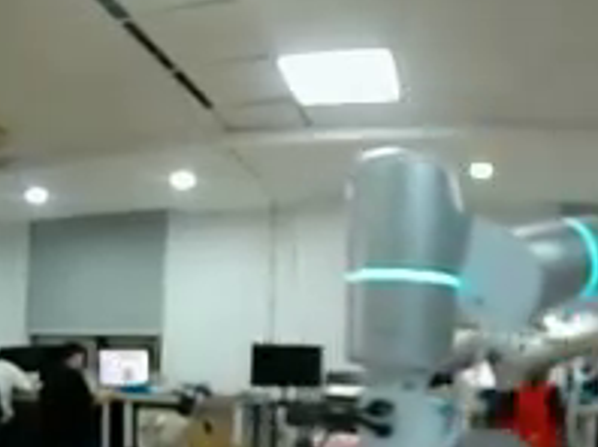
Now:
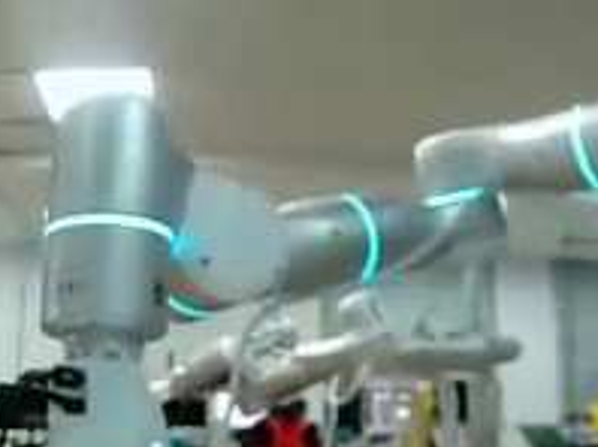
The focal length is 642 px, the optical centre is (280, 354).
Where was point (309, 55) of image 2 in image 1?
[539, 32]
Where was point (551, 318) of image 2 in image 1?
out of view
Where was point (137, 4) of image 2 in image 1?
out of view
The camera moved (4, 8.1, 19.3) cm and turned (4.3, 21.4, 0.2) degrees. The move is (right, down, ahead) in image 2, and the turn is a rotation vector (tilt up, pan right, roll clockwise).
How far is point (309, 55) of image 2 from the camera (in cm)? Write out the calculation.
Match in image 1: (539, 32)
Lens distortion: too large to triangulate
Depth by eye ~ 281.2 cm
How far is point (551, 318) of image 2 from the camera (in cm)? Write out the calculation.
Match in image 1: out of view, so can't triangulate
Depth by eye ~ 529.5 cm
